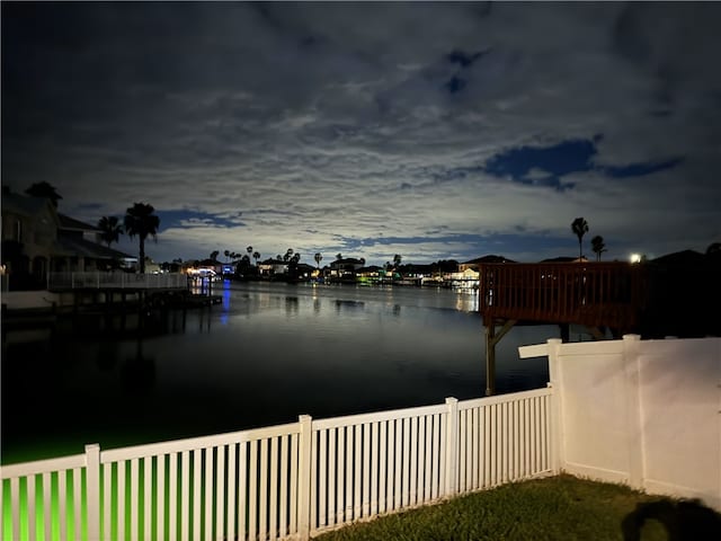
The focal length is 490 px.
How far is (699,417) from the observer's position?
5.52 meters

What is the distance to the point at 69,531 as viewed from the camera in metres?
6.39

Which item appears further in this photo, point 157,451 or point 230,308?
point 230,308

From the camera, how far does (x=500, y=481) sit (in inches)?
247

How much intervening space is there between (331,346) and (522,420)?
76.2ft

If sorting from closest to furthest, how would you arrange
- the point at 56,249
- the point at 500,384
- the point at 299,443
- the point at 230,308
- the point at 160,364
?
the point at 299,443, the point at 500,384, the point at 160,364, the point at 56,249, the point at 230,308

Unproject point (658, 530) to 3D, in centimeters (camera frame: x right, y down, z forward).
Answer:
(310, 270, 514)

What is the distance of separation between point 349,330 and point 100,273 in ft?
66.4

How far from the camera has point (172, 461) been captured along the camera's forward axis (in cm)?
421

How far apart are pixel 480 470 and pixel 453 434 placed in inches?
29.9

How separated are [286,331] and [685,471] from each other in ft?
102

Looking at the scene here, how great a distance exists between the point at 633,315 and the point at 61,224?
46.1 metres

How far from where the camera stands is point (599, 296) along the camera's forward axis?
1252 cm

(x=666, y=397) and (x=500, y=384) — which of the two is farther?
(x=500, y=384)

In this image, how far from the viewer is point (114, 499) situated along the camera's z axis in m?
8.65

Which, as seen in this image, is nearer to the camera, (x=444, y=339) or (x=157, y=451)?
(x=157, y=451)

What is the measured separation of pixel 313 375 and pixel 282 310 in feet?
109

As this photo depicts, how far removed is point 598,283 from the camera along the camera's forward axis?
12.8 m

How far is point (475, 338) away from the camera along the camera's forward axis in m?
32.7

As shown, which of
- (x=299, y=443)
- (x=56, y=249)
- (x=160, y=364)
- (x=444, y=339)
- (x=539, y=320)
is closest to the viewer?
(x=299, y=443)

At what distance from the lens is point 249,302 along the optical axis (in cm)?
6356

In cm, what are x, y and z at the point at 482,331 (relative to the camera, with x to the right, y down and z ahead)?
(902, 453, 3650)

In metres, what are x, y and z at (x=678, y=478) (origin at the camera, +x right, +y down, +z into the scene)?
(3.67, 2.40, 5.70)
